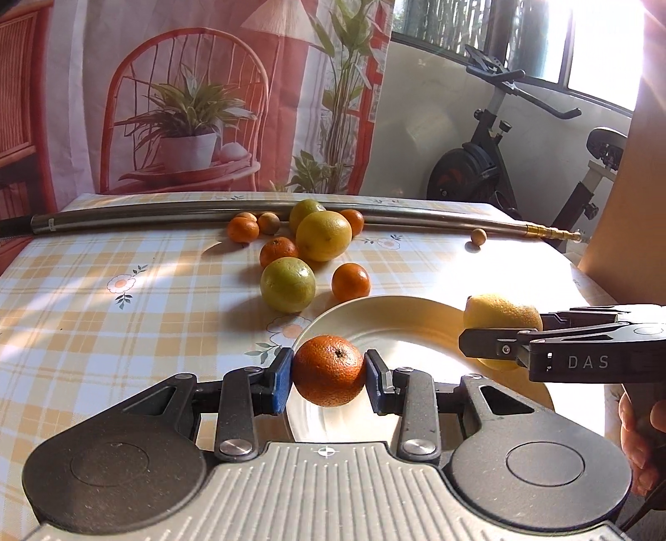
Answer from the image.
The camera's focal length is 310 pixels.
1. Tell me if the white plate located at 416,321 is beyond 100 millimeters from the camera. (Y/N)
Y
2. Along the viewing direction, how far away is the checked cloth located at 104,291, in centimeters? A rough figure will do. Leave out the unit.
24
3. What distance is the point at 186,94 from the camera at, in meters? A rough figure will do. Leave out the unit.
0.52
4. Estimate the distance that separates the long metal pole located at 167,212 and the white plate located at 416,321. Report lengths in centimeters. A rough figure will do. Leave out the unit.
32
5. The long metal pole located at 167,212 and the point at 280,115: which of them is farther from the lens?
point at 280,115
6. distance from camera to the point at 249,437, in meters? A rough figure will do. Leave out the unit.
0.06
